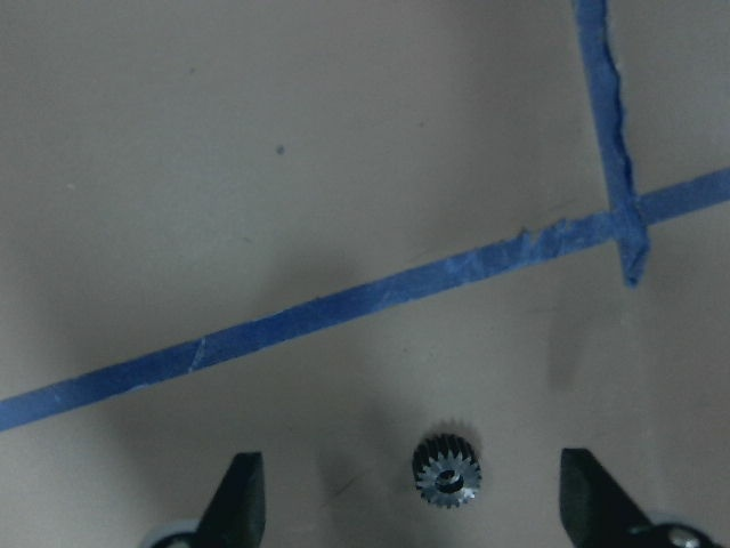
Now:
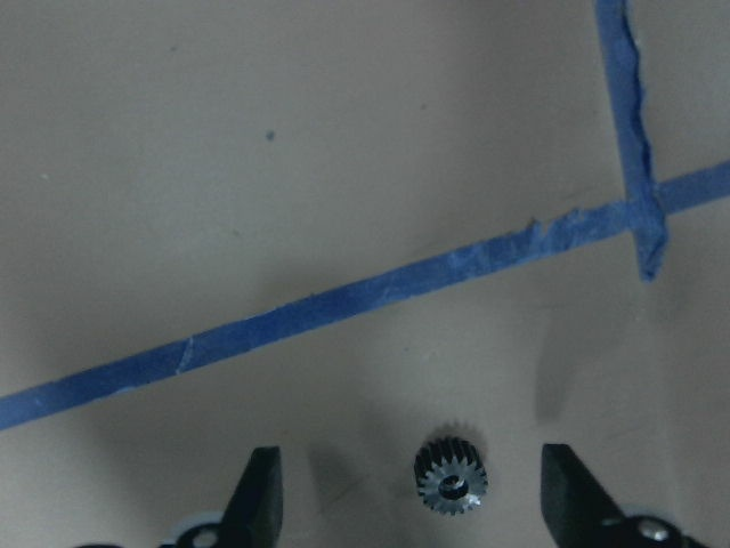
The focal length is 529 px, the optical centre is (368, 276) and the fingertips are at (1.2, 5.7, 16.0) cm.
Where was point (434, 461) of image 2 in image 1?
[431, 457]
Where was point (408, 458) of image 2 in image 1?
[406, 454]
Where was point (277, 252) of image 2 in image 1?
[285, 258]
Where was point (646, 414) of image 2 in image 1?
[632, 414]
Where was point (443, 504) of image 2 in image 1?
[439, 497]
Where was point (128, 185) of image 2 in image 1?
[147, 195]
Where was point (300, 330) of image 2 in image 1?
[306, 331]
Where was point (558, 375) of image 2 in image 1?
[549, 375]
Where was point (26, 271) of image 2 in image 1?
[50, 274]
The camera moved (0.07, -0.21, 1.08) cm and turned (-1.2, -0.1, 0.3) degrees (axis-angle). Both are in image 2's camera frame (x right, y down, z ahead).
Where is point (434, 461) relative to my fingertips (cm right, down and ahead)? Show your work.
In image 1: (431, 457)
Lens distortion: small
Corrected for the turn = (431, 457) rotated by (1.2, 0.1, -0.3) degrees = (432, 444)
Disparity in y = 444 - 461 = -17 px
Pixels from centre = 444 - 276 = 168 px
Depth = (focal length × move down - pixels from centre × move ahead) / disparity = (529 × (-0.21) - 168 × 1.08) / (-17) = (-111.09 - 181.44) / (-17) = -292.53 / (-17) = 17.2 cm
Right of the camera = (x - centre x) × depth / focal length = (434 - 368) × 17.2 / 529 = 2.1 cm
Down from the camera = (y - centre y) × depth / focal length = (461 - 276) × 17.2 / 529 = 6.0 cm
Offset = (right, down, depth) - fingertips = (2.1, 6.0, 17.2) - (1.2, 5.7, 16.0) = (0.9, 0.3, 1.2) cm
Is that point where the fingertips would close? maybe
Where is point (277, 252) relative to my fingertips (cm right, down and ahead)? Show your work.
In image 1: (285, 258)
Lens distortion: small
Corrected for the turn = (285, 258) rotated by (1.2, 0.1, -0.3) degrees = (286, 247)
Disparity in x = 286 - 277 = 9 px, too small to triangulate
Estimated depth ≈ 14.9 cm
Right of the camera = (x - centre x) × depth / focal length = (277 - 368) × 14.9 / 529 = -2.6 cm
Down from the camera = (y - centre y) × depth / focal length = (252 - 276) × 14.9 / 529 = -0.7 cm
Offset = (right, down, depth) - fingertips = (-2.6, -0.7, 14.9) - (1.2, 5.7, 16.0) = (-3.8, -6.4, -1.1) cm
Is that point where the fingertips would close? no
